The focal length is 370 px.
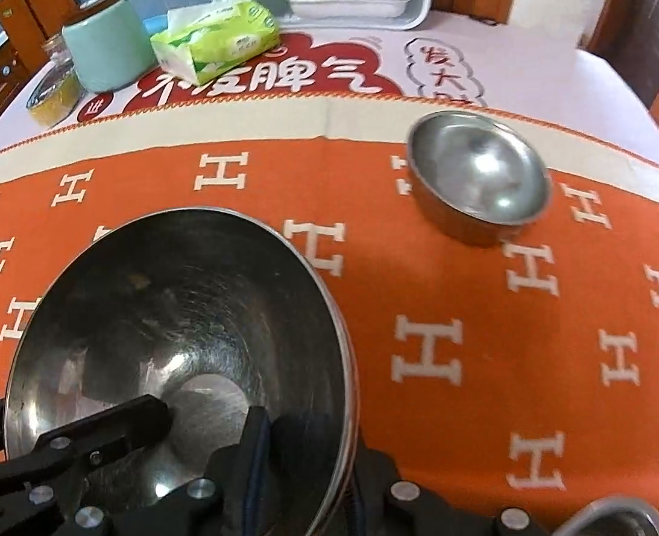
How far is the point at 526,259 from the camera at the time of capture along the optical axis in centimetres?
26.1

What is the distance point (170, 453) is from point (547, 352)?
244 millimetres

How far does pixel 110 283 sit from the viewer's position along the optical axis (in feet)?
0.402

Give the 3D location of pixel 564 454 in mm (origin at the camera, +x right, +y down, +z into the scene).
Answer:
(164, 118, 189)

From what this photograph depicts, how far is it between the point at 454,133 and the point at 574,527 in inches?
10.73

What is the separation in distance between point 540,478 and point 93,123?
0.563m

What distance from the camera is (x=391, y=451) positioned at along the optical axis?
19.7 cm

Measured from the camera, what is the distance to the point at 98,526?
5.0 centimetres

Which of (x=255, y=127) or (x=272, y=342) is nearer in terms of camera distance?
(x=272, y=342)

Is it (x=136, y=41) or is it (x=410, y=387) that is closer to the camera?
(x=410, y=387)

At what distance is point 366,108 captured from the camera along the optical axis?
0.344m

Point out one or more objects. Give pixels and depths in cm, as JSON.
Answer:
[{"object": "yellow-filled jar", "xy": [53, 95], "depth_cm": 35.1}, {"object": "orange tablecloth", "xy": [480, 366], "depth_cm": 22.2}, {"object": "large steel bowl", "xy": [178, 319], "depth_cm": 13.6}, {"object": "smaller steel bowl", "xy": [477, 179], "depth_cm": 25.5}, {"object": "green tissue pack", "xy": [214, 40], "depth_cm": 34.7}, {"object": "mint canister", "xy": [107, 49], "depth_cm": 34.5}]

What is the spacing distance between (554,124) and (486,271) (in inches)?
9.70

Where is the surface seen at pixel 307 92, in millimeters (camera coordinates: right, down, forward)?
(-20, -187, 359)

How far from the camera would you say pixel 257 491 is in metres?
0.074

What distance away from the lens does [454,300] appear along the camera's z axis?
0.245 meters

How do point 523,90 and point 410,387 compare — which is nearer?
point 410,387

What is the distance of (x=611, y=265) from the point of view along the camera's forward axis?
0.856 ft
